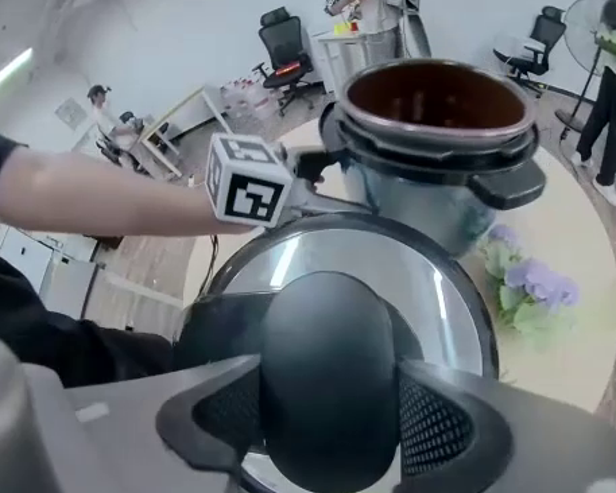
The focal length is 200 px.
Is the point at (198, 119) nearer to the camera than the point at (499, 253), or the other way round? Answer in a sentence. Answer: The point at (499, 253) is closer to the camera.
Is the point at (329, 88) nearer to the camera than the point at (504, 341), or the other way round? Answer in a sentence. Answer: The point at (504, 341) is closer to the camera.
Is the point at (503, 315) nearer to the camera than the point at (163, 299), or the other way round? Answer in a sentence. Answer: The point at (503, 315) is closer to the camera.
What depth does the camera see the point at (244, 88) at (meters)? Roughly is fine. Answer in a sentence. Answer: The camera is 2.3 metres from the point at (244, 88).
